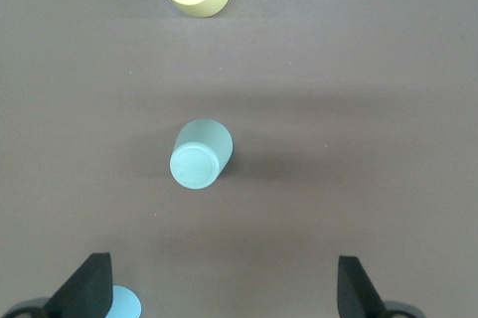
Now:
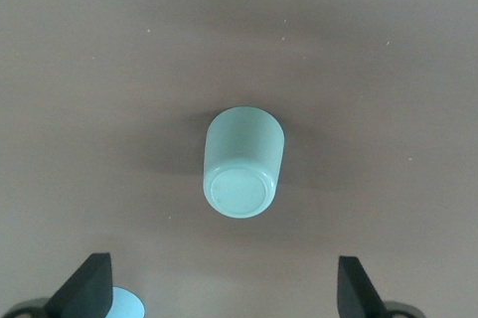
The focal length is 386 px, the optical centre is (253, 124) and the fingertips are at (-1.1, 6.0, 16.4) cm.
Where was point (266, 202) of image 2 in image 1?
[214, 174]
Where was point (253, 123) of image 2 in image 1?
[204, 124]
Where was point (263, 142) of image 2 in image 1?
[211, 134]
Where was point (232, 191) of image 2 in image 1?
[189, 167]
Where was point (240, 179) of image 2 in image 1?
[193, 157]
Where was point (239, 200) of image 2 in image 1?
[194, 174]
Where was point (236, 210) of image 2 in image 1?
[194, 181]
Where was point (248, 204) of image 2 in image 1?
[202, 176]
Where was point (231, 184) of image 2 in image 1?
[187, 162]
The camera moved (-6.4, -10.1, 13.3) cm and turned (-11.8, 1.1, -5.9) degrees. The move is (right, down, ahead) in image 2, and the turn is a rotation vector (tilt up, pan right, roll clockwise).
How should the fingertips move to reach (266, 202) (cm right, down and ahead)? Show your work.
Match in image 1: (214, 174)
Lens distortion: small
With the camera's turn undone = (214, 174) rotated by (11.8, -1.1, 5.9) degrees = (206, 90)
Disparity in y = 90 - 202 = -112 px
Pixels from centre = 90 - 124 = -34 px
Depth = (focal length · move down - pixels from centre · move ahead) / disparity = (386 · (-10.1) - (-34) · 13.3) / (-112) = (-3898.6 - (-452.2)) / (-112) = -3446.4 / (-112) = 30.8 cm
Right of the camera = (x - centre x) · depth / focal length = (266 - 253) · 30.8 / 386 = 1.0 cm
Down from the camera = (y - centre y) · depth / focal length = (202 - 124) · 30.8 / 386 = 6.2 cm
From the fingertips = (right, down, depth) - fingertips = (1.0, 6.2, 30.8) - (-1.1, 6.0, 16.4) = (2.1, 0.2, 14.4) cm
Is that point where the fingertips would close? no
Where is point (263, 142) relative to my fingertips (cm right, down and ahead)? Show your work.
Match in image 1: (211, 134)
Lens distortion: small
With the camera's turn undone = (211, 134) rotated by (11.8, -1.1, 5.9) degrees = (206, 49)
Disparity in y = 49 - 142 = -93 px
Pixels from centre = 49 - 124 = -75 px
Depth = (focal length · move down - pixels from centre · move ahead) / disparity = (386 · (-10.1) - (-75) · 13.3) / (-93) = (-3898.6 - (-997.5)) / (-93) = -2901.1 / (-93) = 31.2 cm
Right of the camera = (x - centre x) · depth / focal length = (263 - 253) · 31.2 / 386 = 0.8 cm
Down from the camera = (y - centre y) · depth / focal length = (142 - 124) · 31.2 / 386 = 1.5 cm
From the fingertips = (right, down, depth) - fingertips = (0.8, 1.5, 31.2) - (-1.1, 6.0, 16.4) = (1.9, -4.5, 14.8) cm
Is that point where the fingertips would close? no
